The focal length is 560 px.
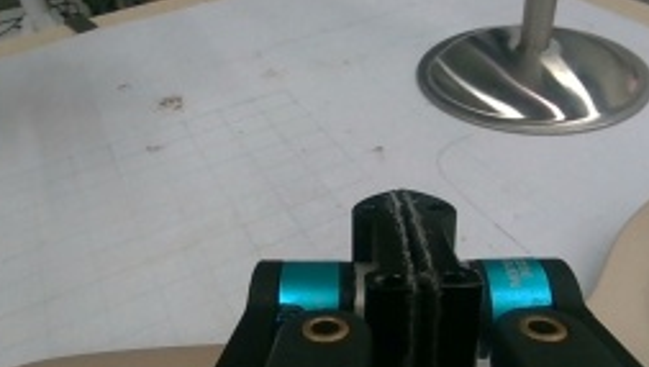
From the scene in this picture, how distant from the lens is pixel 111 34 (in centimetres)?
50.1

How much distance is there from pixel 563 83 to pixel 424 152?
10.4 cm

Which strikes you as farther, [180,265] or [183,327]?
[180,265]

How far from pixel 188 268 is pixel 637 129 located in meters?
0.251

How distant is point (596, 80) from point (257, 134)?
0.685 feet

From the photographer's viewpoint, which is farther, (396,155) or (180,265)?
(396,155)

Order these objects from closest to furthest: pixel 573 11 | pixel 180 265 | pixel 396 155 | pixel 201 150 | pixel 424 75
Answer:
pixel 180 265 → pixel 396 155 → pixel 201 150 → pixel 424 75 → pixel 573 11

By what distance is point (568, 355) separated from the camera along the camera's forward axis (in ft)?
0.197

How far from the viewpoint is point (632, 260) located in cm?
21.1

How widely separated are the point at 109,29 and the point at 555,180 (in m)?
0.408

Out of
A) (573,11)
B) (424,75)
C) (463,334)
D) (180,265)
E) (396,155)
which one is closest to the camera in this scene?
(463,334)

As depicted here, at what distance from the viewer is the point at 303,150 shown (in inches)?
12.69

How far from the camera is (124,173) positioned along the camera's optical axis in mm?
323

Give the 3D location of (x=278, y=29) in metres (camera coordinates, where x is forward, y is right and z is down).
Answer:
(0.469, -0.038, -0.126)

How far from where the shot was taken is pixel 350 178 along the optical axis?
0.297 meters

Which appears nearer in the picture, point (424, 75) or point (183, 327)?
point (183, 327)

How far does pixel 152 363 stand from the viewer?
20.0 cm

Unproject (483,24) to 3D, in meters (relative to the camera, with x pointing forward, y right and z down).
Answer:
(0.438, 0.124, -0.123)

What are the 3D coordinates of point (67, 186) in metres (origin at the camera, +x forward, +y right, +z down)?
(0.320, -0.145, 0.002)

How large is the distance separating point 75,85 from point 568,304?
0.422m

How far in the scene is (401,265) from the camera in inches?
3.07

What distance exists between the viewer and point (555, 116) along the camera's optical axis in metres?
0.315

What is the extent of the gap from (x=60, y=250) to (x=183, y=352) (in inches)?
4.30
